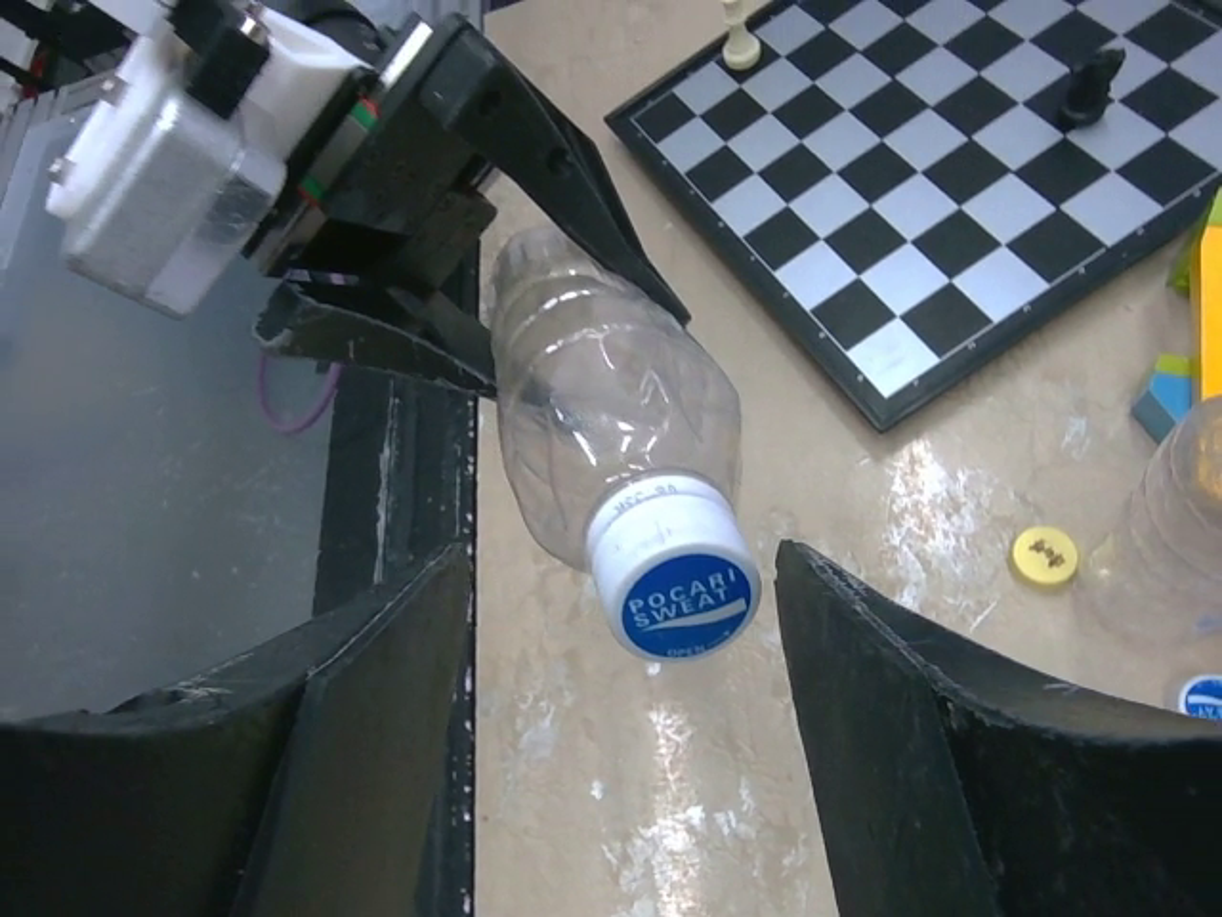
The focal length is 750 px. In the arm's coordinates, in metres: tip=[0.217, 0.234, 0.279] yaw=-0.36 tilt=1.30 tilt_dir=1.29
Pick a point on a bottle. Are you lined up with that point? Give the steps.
Bottle: pixel (617, 411)
Spot straight below the gripper: (619, 560)
Gap right in the picture ≈ 0.000 m
Gap up in the picture ≈ 0.033 m
Picture right, in the arm's axes = (cos(yaw), sin(yaw)) = (cos(-0.36), sin(-0.36)) = (0.936, -0.352)
Picture up, in the arm's axes = (-sin(yaw), cos(yaw)) = (0.352, 0.936)
Move = gap right × picture right + gap up × picture up = 0.000 × (0.936, -0.352) + 0.033 × (0.352, 0.936) = (0.012, 0.031) m
Target = tip + move = (0.217, 0.234) + (0.012, 0.031) = (0.229, 0.265) m
Length of the move = √(0.012² + 0.031²) = 0.033 m
Lined up (within 0.02 m)? 0.033 ≥ 0.02, so no
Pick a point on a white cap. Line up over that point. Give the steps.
White cap: pixel (676, 574)
Spot straight below the gripper: (619, 560)
Gap right in the picture ≈ 0.014 m
Gap up in the picture ≈ -0.006 m
Picture right, in the arm's axes = (cos(yaw), sin(yaw)) = (cos(-0.36), sin(-0.36)) = (0.936, -0.352)
Picture up, in the arm's axes = (-sin(yaw), cos(yaw)) = (0.352, 0.936)
Move = gap right × picture right + gap up × picture up = 0.014 × (0.936, -0.352) + (-0.006) × (0.352, 0.936) = (0.011, -0.011) m
Target = tip + move = (0.217, 0.234) + (0.011, -0.011) = (0.228, 0.223) m
Length of the move = √(0.011² + (-0.011)²) = 0.016 m
Lined up already (within 0.02 m)? 0.016 < 0.02, so yes
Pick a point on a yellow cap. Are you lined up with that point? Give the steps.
Yellow cap: pixel (1041, 554)
Spot straight below the gripper: (619, 560)
Gap right in the picture ≈ 0.136 m
Gap up in the picture ≈ 0.064 m
Picture right, in the arm's axes = (cos(yaw), sin(yaw)) = (cos(-0.36), sin(-0.36)) = (0.936, -0.352)
Picture up, in the arm's axes = (-sin(yaw), cos(yaw)) = (0.352, 0.936)
Move = gap right × picture right + gap up × picture up = 0.136 × (0.936, -0.352) + 0.064 × (0.352, 0.936) = (0.150, 0.012) m
Target = tip + move = (0.217, 0.234) + (0.150, 0.012) = (0.367, 0.246) m
Length of the move = √(0.150² + 0.012²) = 0.150 m
Lined up (within 0.02 m)? 0.150 ≥ 0.02, so no
